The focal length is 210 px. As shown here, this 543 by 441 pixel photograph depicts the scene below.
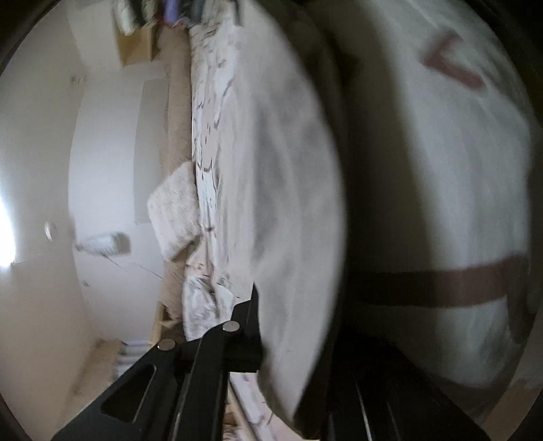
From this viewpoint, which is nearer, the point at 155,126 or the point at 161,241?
the point at 161,241

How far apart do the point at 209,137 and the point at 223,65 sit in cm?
21.6

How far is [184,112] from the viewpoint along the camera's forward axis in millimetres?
1017

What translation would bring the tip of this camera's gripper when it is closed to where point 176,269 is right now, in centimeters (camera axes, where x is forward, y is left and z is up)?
(89.0, 48.9, -15.8)

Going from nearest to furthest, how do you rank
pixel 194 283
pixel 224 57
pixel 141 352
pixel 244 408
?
pixel 224 57, pixel 244 408, pixel 194 283, pixel 141 352

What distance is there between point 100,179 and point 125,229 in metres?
0.426

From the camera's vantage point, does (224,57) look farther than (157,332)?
No

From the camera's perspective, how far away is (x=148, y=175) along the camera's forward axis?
1246 mm

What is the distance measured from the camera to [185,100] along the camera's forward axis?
3.323 ft

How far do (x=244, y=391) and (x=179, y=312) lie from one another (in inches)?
32.87

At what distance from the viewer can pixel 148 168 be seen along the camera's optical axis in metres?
1.242

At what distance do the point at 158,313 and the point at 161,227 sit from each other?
1.891 feet

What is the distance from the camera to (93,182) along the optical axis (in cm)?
107.1

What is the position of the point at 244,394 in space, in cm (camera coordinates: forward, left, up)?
(34.5, 5.2, -34.6)

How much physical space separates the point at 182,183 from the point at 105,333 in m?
1.343

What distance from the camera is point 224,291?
1.541 ft

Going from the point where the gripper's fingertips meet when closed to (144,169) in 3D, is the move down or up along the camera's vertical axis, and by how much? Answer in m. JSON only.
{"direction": "up", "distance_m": 0.480}

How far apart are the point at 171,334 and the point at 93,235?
3.017ft

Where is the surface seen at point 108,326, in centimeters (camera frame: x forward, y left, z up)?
(112.4, 123.3, -71.6)

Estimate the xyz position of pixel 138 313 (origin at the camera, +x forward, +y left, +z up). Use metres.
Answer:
(1.239, 0.964, -0.594)

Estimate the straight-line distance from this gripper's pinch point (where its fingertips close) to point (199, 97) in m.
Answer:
0.879

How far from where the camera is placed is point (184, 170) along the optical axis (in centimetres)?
95.3

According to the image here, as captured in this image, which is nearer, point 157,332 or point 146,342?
point 157,332

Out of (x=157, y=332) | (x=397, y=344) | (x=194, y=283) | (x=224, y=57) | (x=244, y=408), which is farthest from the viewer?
(x=157, y=332)

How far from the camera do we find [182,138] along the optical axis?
40.43 inches

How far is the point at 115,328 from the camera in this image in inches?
45.37

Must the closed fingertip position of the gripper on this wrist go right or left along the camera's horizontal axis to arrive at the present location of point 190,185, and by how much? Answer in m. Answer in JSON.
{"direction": "left", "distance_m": 0.368}
